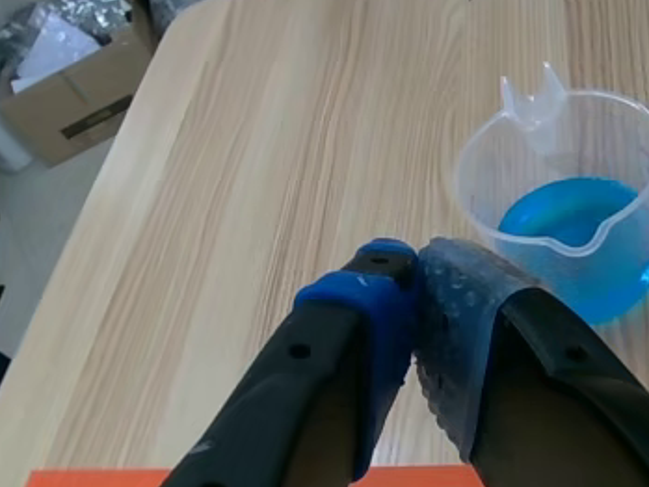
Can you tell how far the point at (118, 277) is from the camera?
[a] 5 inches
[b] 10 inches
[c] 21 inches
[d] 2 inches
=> c
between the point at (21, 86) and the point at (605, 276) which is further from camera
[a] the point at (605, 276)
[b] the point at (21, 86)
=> b
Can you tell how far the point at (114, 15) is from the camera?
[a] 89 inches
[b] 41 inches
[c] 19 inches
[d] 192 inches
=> a
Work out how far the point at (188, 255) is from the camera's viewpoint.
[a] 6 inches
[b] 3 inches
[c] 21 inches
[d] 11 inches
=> c
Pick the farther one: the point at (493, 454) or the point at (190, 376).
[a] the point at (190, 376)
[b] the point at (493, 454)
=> a
